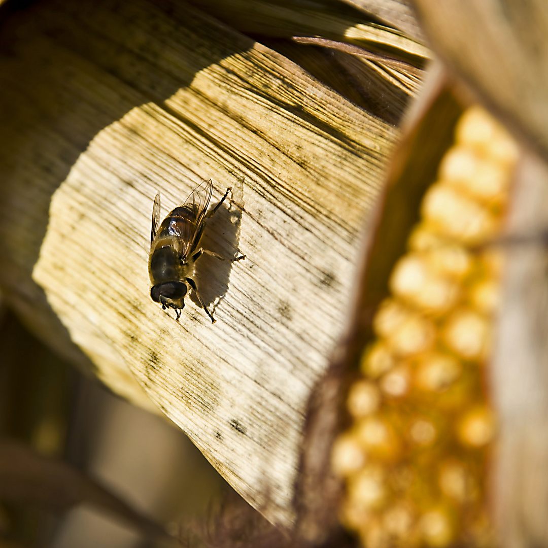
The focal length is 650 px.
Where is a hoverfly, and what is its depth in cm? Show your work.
Location: (180, 248)
Opposite edges: (164, 309), (199, 184)
Span in the image = √((199 − 164)² + (309 − 184)²) = 130 px
Physical span ≈ 1.4 cm
Depth = focal length × physical span ÷ span in the image = 650 × 1.4 ÷ 130 = 7.0 cm
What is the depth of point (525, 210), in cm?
4.2
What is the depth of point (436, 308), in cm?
4.6
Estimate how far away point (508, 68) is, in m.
0.043
